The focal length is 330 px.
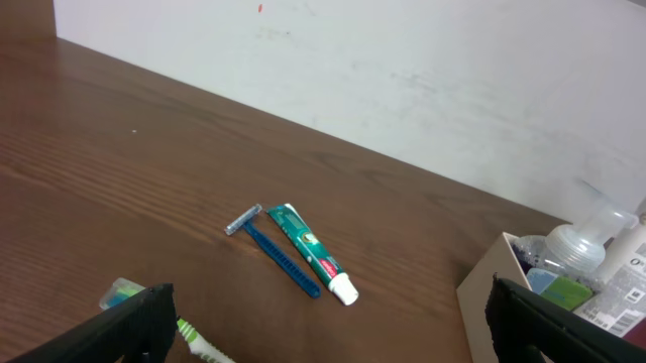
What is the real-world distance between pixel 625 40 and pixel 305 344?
2.049 feet

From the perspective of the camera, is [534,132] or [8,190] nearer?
[8,190]

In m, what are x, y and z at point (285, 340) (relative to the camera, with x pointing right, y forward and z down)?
(-0.033, 0.260, 0.126)

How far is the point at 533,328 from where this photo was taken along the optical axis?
6.7 cm

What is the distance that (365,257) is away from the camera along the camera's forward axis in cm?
37.2

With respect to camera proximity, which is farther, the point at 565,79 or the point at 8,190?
the point at 565,79

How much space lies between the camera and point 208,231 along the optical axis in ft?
1.085

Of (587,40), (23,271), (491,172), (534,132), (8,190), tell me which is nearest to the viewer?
(23,271)

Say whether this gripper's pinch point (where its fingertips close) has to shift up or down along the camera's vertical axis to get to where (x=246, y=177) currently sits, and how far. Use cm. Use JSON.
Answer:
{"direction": "up", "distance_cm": 4.0}

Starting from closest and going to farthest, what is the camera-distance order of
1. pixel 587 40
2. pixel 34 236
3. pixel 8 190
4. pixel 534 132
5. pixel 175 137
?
pixel 34 236 < pixel 8 190 < pixel 175 137 < pixel 587 40 < pixel 534 132

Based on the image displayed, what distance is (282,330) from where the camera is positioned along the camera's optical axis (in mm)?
267

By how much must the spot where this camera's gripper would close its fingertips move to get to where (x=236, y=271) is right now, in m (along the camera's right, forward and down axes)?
(-0.081, 0.205, 0.048)

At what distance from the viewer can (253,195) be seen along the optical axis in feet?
1.321

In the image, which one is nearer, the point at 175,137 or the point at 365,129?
the point at 175,137

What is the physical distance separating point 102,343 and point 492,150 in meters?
0.647

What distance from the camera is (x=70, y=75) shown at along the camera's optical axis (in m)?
0.502

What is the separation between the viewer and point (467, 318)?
0.327 m

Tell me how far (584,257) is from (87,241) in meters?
0.427

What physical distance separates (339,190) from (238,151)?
15.6 centimetres

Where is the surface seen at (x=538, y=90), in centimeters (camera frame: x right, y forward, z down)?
(35.3, 54.0, -15.4)

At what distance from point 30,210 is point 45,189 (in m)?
0.031

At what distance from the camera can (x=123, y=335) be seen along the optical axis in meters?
0.071

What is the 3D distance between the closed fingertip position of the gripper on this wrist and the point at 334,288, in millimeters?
216

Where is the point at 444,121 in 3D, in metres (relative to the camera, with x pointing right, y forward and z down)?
(0.212, 0.586, -0.110)

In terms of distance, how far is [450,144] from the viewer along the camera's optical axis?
1.988ft

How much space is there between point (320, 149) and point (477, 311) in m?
0.487

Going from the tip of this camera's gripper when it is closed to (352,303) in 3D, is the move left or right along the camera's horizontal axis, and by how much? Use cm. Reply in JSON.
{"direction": "right", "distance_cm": 2.6}
